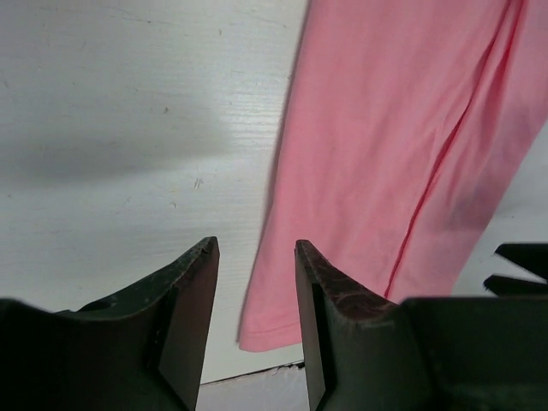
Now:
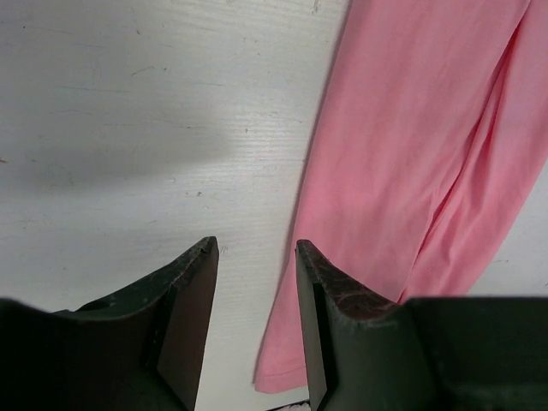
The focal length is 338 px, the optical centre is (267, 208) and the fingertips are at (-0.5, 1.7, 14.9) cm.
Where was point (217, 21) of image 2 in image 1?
out of view
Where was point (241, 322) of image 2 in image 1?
[221, 271]
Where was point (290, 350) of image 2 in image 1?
[277, 305]
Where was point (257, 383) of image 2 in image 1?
[241, 341]
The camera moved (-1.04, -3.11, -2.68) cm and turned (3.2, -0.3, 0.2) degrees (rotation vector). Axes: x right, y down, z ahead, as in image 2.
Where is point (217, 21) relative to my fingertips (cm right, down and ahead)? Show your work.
Same point in image 1: out of view, so can't triangulate
Depth ~ 15.8 cm
Right of the camera ~ -2.4 cm
Down from the camera ~ -8.9 cm
From the fingertips = (right, down, depth) - fingertips = (-2.4, -8.9, 15.8) - (-0.5, 1.7, 14.9) = (-1.9, -10.6, 0.9) cm
Between the fingers? no
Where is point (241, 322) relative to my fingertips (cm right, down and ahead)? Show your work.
Same point in image 1: (221, 271)
Lens distortion: small
With the camera's turn undone = (221, 271) rotated by (-3.2, 0.3, -0.2) degrees = (223, 291)
Shift in y = 291 - 322 = -31 px
Pixels from centre = 291 - 208 = 83 px
Depth = (focal length * move down - pixels from centre * move ahead) / shift = (338 * (-3.11) - 83 * (-2.68)) / (-31) = (-1051.18 - (-222.44)) / (-31) = -828.74 / (-31) = 26.7 cm
Right of the camera = (x - centre x) * depth / focal length = (241 - 267) * 26.7 / 338 = -2.1 cm
Down from the camera = (y - centre y) * depth / focal length = (322 - 208) * 26.7 / 338 = 9.0 cm
From the fingertips = (right, down, depth) - fingertips = (-2.1, 9.0, 26.7) - (-0.5, 1.7, 14.9) = (-1.6, 7.3, 11.8) cm
Between the fingers? no
